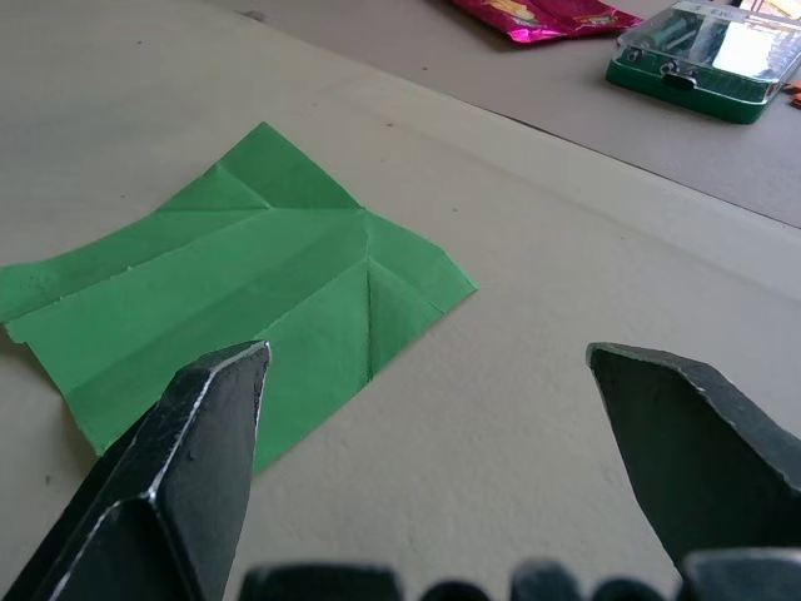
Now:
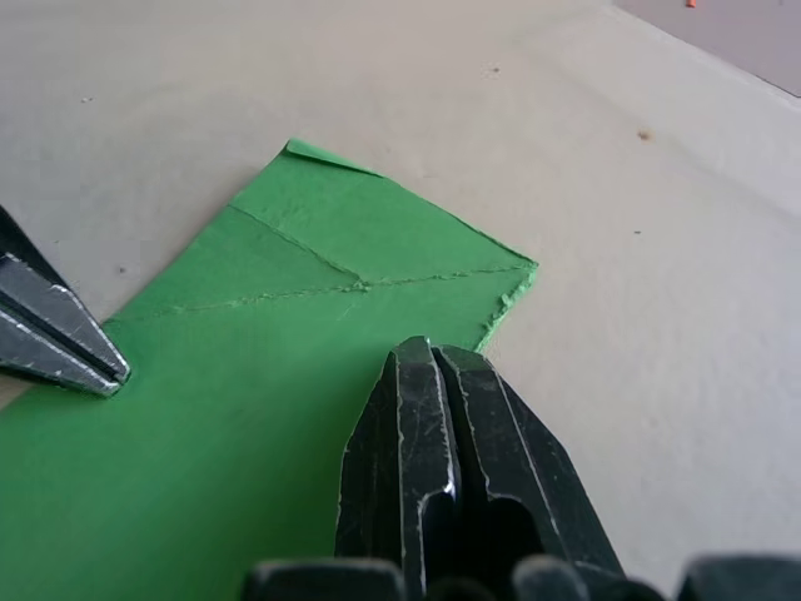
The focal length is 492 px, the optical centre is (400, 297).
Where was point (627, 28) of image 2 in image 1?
[390, 76]
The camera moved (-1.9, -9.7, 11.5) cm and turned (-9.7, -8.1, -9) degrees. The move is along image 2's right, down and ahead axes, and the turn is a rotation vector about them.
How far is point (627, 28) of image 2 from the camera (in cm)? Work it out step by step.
In image 1: (390, 76)
Lens distortion: small
With the camera's turn undone = (390, 76) rotated by (9.7, 8.1, 9) degrees = (508, -30)
Disparity in x = 508 - 627 = -119 px
Pixels from centre = 508 - 400 = 108 px
Depth = (focal length * move right - pixels from centre * move ahead) / disparity = (492 * (-1.9) - 108 * 11.5) / (-119) = (-934.8 - 1242) / (-119) = -2176.8 / (-119) = 18.3 cm
